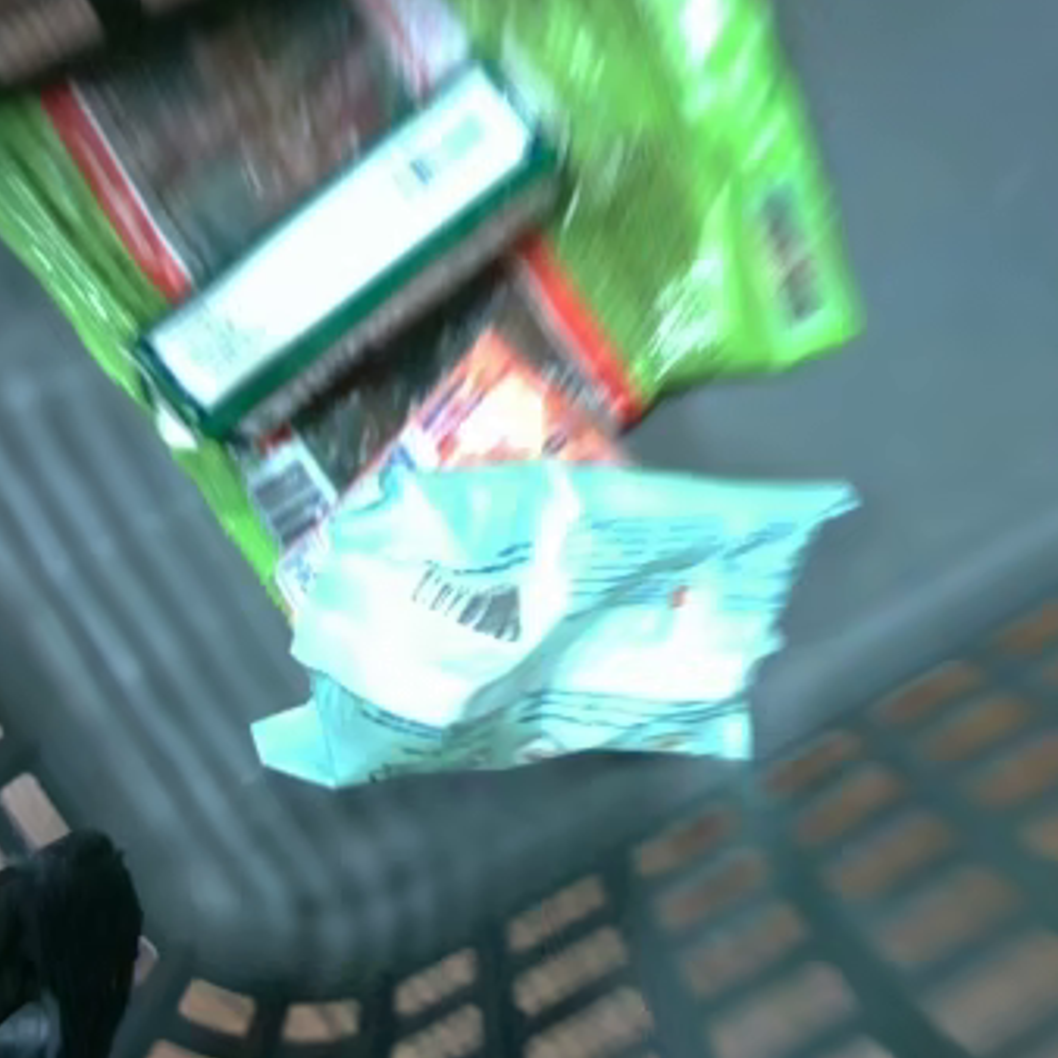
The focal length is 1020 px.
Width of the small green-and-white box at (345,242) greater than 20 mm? Yes.
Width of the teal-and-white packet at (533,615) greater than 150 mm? No.
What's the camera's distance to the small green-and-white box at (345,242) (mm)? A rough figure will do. 199 mm.
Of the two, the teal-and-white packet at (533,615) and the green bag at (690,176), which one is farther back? The green bag.
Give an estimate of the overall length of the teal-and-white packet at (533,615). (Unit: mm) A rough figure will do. 110 mm.
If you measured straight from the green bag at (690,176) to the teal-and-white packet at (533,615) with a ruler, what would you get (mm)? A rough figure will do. 112 mm.
